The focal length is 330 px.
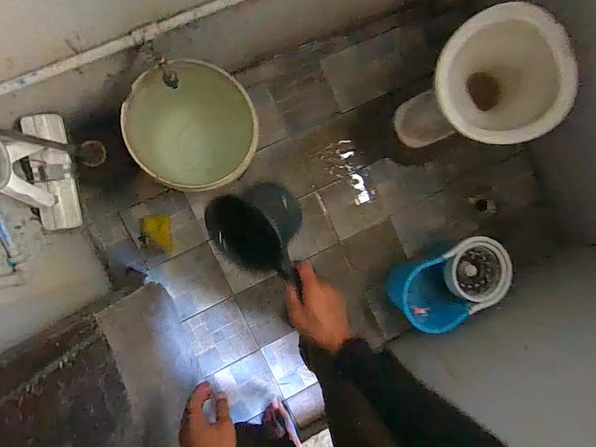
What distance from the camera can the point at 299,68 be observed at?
112.0 centimetres

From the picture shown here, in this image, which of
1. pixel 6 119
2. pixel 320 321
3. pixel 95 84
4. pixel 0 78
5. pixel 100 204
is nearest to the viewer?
pixel 320 321

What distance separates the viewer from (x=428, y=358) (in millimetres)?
1059

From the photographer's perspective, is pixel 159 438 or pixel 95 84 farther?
pixel 95 84

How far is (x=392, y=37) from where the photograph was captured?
3.849ft

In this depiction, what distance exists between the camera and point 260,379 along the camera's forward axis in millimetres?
1162

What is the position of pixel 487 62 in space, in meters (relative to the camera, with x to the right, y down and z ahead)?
(0.551, -0.467, 0.939)

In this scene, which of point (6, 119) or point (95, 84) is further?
point (95, 84)

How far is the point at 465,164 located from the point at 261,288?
0.87m

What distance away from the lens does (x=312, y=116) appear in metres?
1.17

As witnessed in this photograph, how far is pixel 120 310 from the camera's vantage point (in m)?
0.69

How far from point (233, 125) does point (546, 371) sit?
1067 mm

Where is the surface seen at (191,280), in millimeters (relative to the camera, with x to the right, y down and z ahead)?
(-345, 187, 1107)

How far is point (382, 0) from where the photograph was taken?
1.09 m

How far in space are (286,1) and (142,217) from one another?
32.04 inches

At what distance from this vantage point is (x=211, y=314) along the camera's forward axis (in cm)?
113.6

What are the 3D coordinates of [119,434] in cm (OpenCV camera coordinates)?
(-29.3, 34.9, 56.9)

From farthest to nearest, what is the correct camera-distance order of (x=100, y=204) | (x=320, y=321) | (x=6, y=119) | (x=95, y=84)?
(x=100, y=204) > (x=95, y=84) > (x=6, y=119) > (x=320, y=321)

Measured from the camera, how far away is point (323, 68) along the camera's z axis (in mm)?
1185

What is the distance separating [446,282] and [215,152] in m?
0.84

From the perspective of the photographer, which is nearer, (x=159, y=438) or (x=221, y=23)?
(x=159, y=438)

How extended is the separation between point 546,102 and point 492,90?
0.14 m

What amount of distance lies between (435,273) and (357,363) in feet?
1.89
